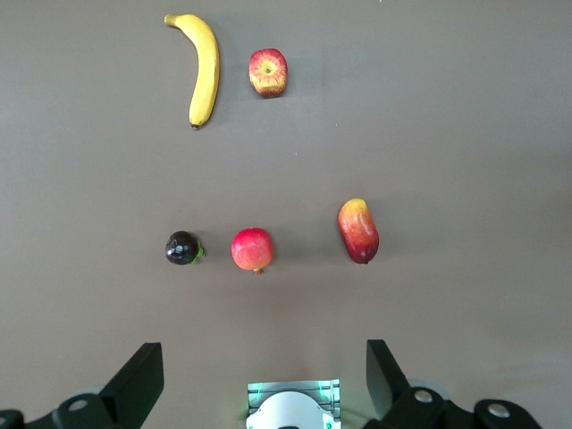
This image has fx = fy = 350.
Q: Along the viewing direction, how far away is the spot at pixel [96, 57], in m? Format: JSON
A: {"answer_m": 0.605}
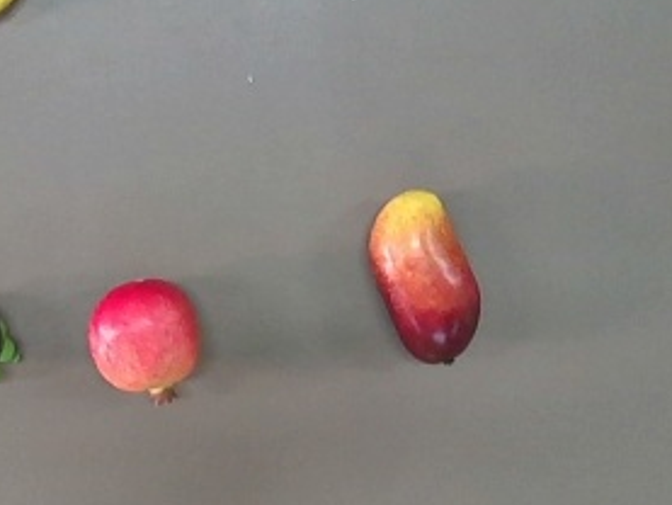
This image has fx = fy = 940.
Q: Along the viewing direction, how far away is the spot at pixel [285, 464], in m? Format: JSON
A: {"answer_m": 0.709}
